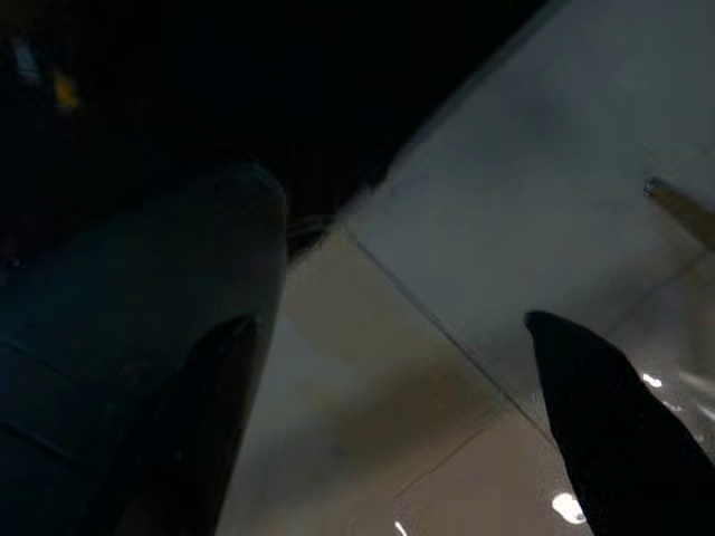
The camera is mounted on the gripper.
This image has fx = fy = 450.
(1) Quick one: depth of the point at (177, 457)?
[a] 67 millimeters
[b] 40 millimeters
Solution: a
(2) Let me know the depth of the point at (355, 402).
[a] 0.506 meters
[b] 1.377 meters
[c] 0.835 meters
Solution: c
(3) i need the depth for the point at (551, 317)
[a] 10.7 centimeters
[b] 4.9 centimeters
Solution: a
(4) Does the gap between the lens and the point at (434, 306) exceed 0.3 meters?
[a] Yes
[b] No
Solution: a
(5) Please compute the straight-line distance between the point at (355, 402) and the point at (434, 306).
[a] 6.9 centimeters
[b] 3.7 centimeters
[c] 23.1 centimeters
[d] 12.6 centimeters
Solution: c
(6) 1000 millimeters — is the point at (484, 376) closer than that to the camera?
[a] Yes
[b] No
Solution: a
